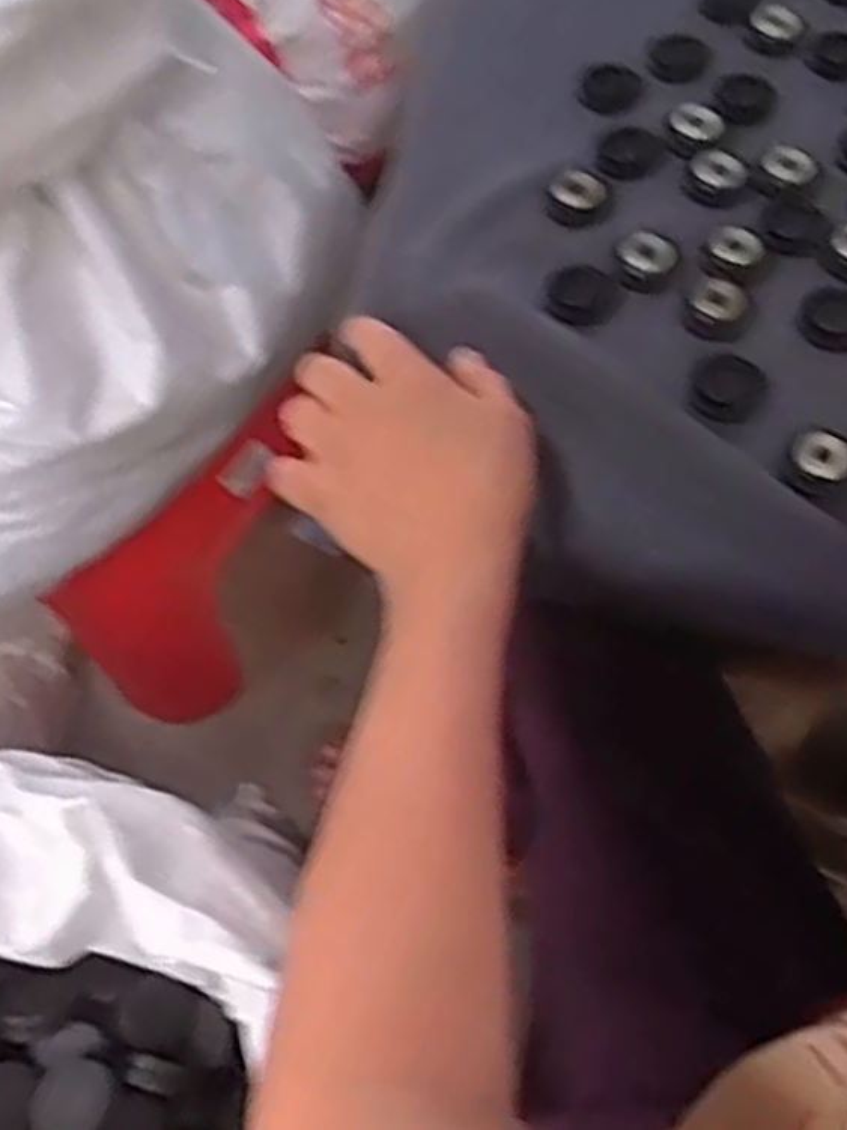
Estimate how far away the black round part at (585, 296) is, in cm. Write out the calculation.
Edges: (543, 297), (619, 297)
True size ≈ 3.6 cm
Size in the image = 619 - 543 = 76 px
Focal length ≈ 1160 px
Depth = focal length * true size / size in the image = 1160 * 3.6 / 76 = 54.9 cm
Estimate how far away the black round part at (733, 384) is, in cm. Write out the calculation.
Edges: (688, 387), (768, 387)
True size ≈ 3.6 cm
Size in the image = 768 - 688 = 80 px
Depth = focal length * true size / size in the image = 1160 * 3.6 / 80 = 52.2 cm
